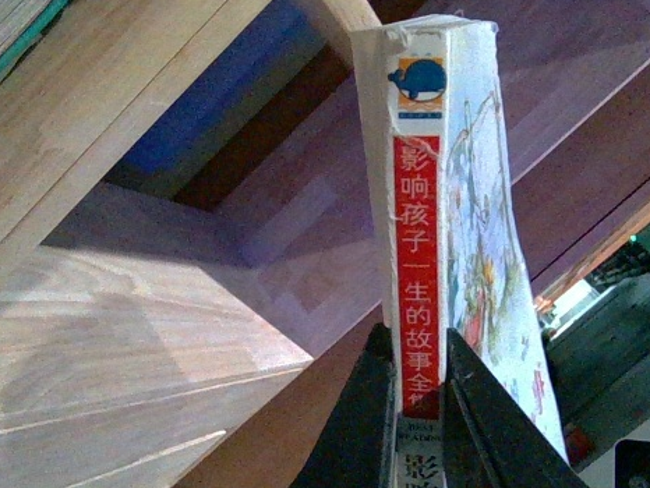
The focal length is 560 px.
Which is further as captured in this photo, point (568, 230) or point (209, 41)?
point (568, 230)

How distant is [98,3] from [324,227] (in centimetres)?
63.1

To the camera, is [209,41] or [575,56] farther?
[575,56]

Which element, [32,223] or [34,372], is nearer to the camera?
[32,223]

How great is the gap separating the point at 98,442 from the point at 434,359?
508mm

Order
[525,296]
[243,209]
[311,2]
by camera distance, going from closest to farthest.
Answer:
[525,296], [311,2], [243,209]

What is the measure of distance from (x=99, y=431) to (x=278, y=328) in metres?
0.331

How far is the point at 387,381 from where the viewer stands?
8.2 cm

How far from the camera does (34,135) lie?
224 mm

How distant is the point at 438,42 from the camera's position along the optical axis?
0.078m

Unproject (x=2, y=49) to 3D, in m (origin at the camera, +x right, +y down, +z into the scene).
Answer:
(-0.124, -0.075, 0.219)

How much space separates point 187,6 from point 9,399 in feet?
0.995

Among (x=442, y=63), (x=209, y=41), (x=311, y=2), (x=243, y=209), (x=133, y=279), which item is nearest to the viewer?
(x=442, y=63)

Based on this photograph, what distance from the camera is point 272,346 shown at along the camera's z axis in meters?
0.738

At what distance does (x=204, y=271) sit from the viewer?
29.49 inches

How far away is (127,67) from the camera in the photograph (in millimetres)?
214

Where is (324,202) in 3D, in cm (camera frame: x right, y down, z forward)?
(0.0, -6.2, 84.3)

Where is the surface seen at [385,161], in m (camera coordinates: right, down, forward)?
(0.009, -0.013, 0.084)

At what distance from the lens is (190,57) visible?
22.3 cm

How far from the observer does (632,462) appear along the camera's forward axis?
0.286 meters

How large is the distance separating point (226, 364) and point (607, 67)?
60.2cm

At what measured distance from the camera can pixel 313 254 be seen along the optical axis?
33.13 inches

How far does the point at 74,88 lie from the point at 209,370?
16.37 inches
